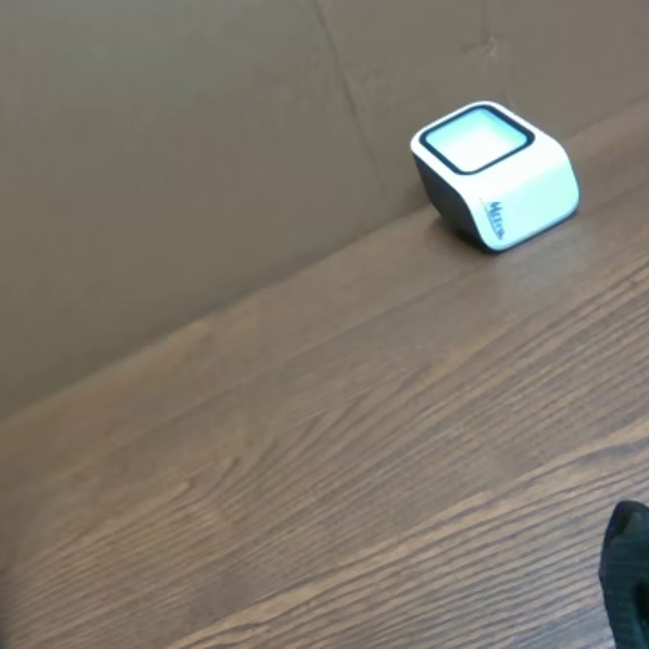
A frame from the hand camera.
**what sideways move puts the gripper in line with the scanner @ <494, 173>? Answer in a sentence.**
Seen from the wrist camera, the scanner @ <494, 173> is offset from the fingertips by 6.5 in right.

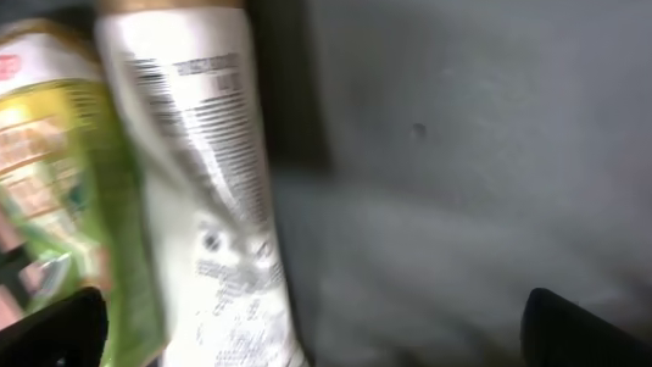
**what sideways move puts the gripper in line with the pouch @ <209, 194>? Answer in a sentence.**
Seen from the wrist camera, the pouch @ <209, 194> is offset from the fingertips by 1.3 in left.

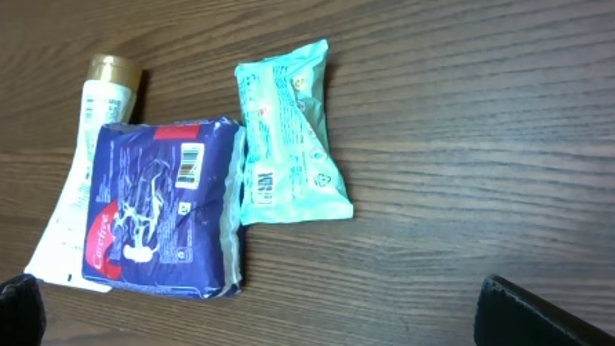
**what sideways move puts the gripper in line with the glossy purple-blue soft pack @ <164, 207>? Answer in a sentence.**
Seen from the wrist camera, the glossy purple-blue soft pack @ <164, 207> is offset from the fingertips by 2.6 in left.

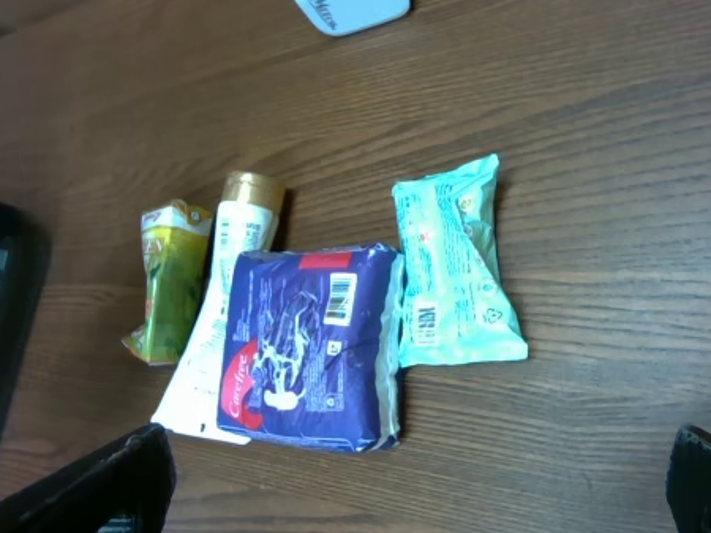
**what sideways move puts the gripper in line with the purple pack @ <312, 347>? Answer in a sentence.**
Seen from the wrist camera, the purple pack @ <312, 347> is offset from the fingertips by 2.6 in left.

